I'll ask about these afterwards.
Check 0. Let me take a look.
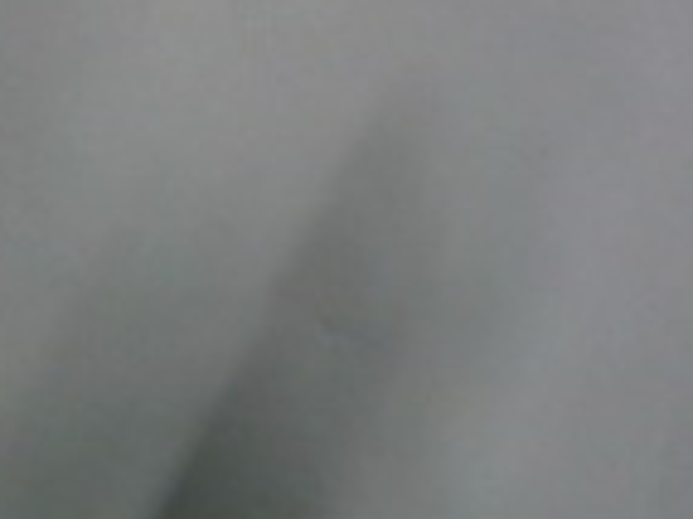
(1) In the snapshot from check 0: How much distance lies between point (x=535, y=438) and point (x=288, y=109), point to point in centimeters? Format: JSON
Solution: {"value_cm": 6.2}
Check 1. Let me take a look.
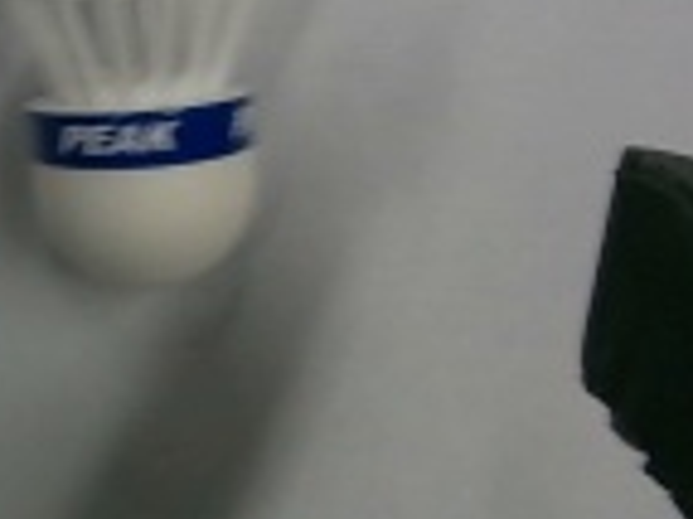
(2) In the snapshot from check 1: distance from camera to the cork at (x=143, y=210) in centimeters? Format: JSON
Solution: {"value_cm": 11.4}
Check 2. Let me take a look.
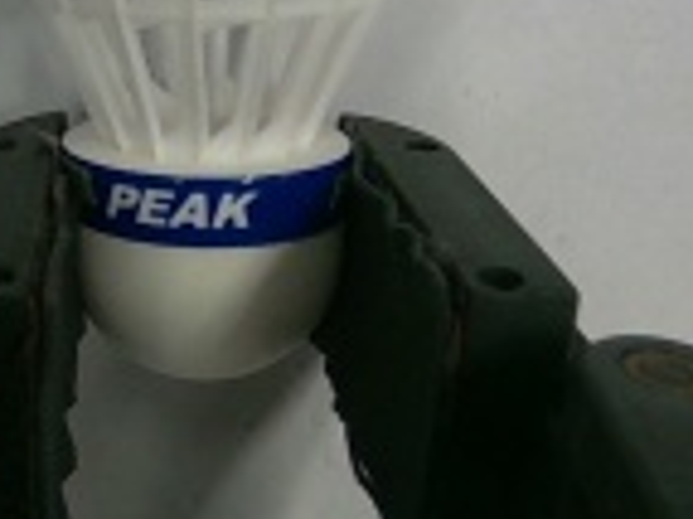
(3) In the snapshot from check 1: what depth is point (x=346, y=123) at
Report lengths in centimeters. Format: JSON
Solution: {"value_cm": 14.5}
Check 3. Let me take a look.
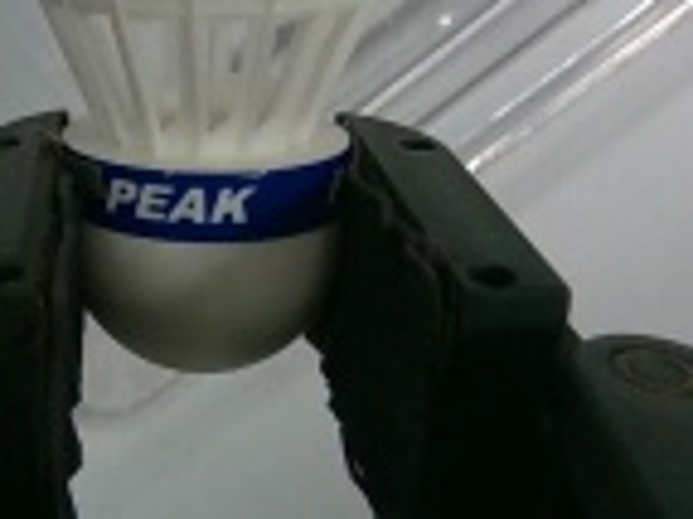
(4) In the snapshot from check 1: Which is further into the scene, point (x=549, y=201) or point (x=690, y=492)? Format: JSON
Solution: {"value": "point (x=549, y=201)"}
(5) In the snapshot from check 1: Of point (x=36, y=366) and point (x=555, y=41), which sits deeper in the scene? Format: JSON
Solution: {"value": "point (x=555, y=41)"}
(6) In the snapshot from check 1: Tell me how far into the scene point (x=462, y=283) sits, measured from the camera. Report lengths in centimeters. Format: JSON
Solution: {"value_cm": 15.0}
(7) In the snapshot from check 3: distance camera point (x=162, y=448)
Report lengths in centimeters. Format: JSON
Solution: {"value_cm": 23.6}
